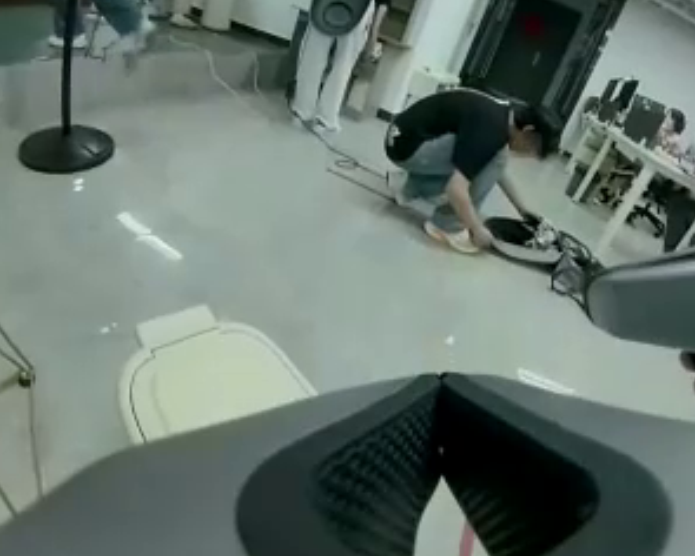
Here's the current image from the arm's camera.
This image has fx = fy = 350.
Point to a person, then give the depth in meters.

<462, 151>, 1.29 meters

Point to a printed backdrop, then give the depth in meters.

I don't see any printed backdrop in this image.

